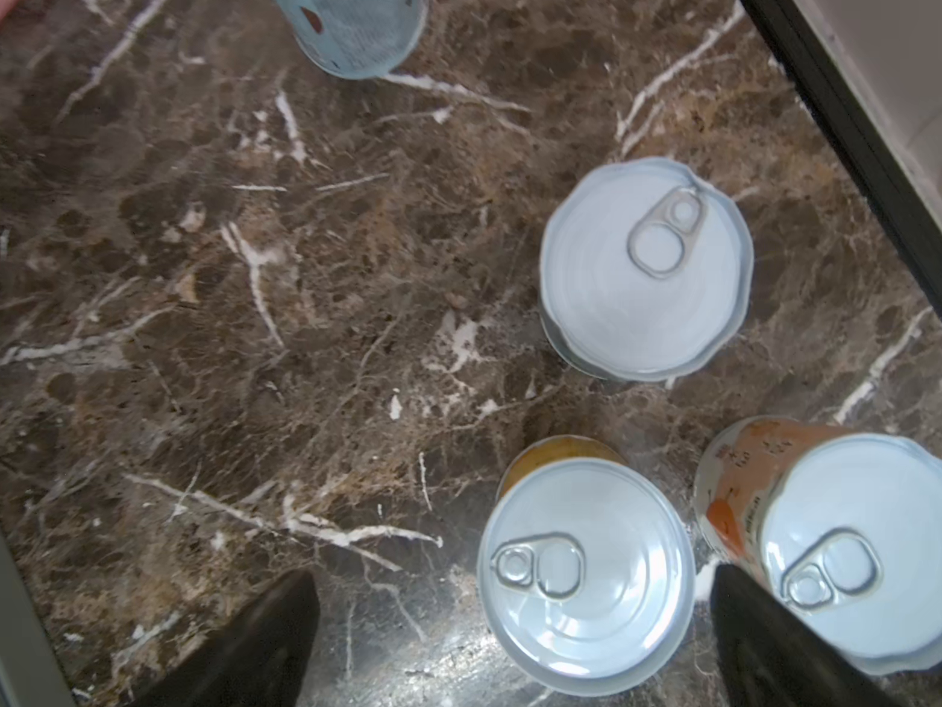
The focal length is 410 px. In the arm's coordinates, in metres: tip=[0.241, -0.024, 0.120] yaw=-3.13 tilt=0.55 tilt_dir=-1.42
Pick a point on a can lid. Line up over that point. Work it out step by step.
Can lid: pixel (583, 556)
Where the gripper would land: (520, 519)
Gap right in the image ~ 0.023 m
Gap up in the image ~ -0.011 m
Image right, in the arm's axes = (cos(yaw), sin(yaw)) = (cos(-3.13), sin(-3.13)) = (-1.000, -0.012)
Image up, in the arm's axes = (-sin(yaw), cos(yaw)) = (0.012, -1.000)
Move = gap right * image right + gap up * image up = 0.023 * (-1.000, -0.012) + (-0.011) * (0.012, -1.000) = (-0.023, 0.011) m
Target = tip + move = (0.241, -0.024) + (-0.023, 0.011) = (0.218, -0.013) m
Length of the move = sqrt((-0.023)**2 + 0.011**2) = 0.025 m
Lined up before the move (within 0.02 m)? 0.025 >= 0.02, so no
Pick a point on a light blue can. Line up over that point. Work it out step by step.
Light blue can: pixel (354, 36)
Where the gripper would land: (520, 519)
Gap right in the image ~ -0.080 m
Gap up in the image ~ 0.202 m
Image right, in the arm's axes = (cos(yaw), sin(yaw)) = (cos(-3.13), sin(-3.13)) = (-1.000, -0.012)
Image up, in the arm's axes = (-sin(yaw), cos(yaw)) = (0.012, -1.000)
Move = gap right * image right + gap up * image up = -0.080 * (-1.000, -0.012) + 0.202 * (0.012, -1.000) = (0.082, -0.201) m
Target = tip + move = (0.241, -0.024) + (0.082, -0.201) = (0.323, -0.225) m
Length of the move = sqrt(0.082**2 + (-0.201)**2) = 0.217 m
Lined up before the move (within 0.02 m)? 0.217 >= 0.02, so no
